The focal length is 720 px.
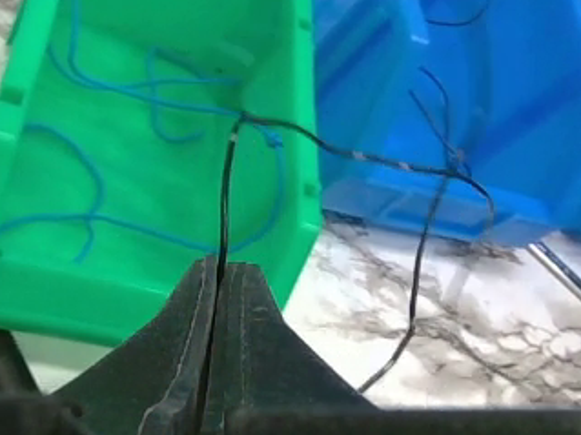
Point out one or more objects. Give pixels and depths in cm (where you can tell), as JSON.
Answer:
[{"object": "green bin", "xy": [90, 284], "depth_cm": 24.5}, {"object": "dark wire", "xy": [224, 202]}]

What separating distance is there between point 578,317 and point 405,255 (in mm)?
139

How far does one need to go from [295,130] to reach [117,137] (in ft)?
0.310

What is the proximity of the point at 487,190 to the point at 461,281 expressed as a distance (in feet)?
0.222

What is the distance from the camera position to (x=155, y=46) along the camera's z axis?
14.10 inches

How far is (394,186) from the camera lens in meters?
0.338

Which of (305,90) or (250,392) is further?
(305,90)

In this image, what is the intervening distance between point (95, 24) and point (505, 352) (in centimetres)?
28.4

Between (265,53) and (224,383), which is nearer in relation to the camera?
(224,383)

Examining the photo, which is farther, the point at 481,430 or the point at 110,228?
the point at 110,228

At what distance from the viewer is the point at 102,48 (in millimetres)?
346

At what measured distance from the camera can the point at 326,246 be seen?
1.226 ft

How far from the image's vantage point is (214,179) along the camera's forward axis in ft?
1.148

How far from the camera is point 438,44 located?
0.497 meters

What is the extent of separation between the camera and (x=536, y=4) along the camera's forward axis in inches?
16.79

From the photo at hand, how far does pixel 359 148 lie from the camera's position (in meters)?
0.321

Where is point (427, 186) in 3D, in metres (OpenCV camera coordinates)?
(0.066, -0.015, 0.351)

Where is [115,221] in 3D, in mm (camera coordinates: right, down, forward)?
(-75, 1, 302)
